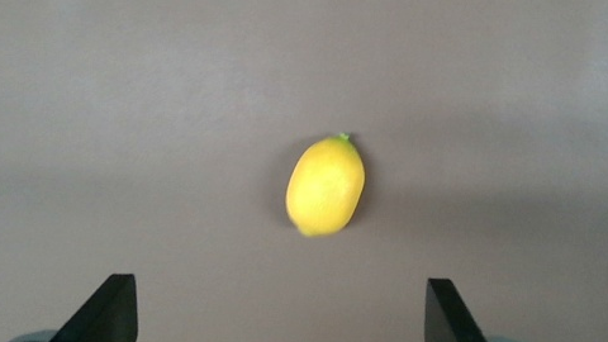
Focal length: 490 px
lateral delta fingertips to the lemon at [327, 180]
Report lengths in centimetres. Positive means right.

+2.2

